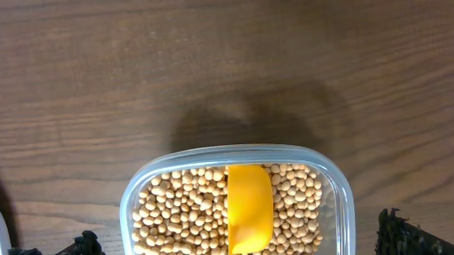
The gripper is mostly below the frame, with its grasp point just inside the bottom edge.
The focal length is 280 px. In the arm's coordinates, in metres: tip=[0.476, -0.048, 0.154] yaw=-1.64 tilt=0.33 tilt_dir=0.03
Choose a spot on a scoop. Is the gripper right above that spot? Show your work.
Scoop: pixel (250, 202)
Where the gripper would land: (235, 185)
Error right in the image ≈ 0.011 m
Error up in the image ≈ -0.012 m
Image right, in the arm's axes = (cos(yaw), sin(yaw)) = (cos(-1.64), sin(-1.64)) = (-0.069, -0.998)
Image up, in the arm's axes = (-sin(yaw), cos(yaw)) = (0.998, -0.069)
Move = error right · image right + error up · image up = 0.011 · (-0.069, -0.998) + (-0.012) · (0.998, -0.069) = (-0.013, -0.010) m
Target = tip + move = (0.476, -0.048) + (-0.013, -0.010) = (0.463, -0.058) m
Distance to move = √((-0.013)² + (-0.010)²) = 0.016 m
Lined up (within 0.02 m)? 0.016 < 0.02, so yes
